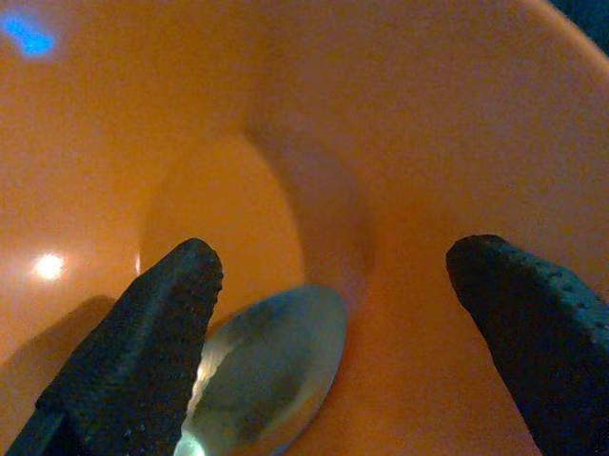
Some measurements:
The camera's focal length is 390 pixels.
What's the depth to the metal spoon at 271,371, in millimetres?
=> About 116mm
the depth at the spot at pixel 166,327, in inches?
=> About 2.7in
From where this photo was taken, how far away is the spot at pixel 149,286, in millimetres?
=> About 74mm
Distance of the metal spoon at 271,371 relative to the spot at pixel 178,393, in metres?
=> About 0.045m
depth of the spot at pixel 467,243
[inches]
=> About 3.6in
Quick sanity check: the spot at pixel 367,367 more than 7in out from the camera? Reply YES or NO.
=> NO
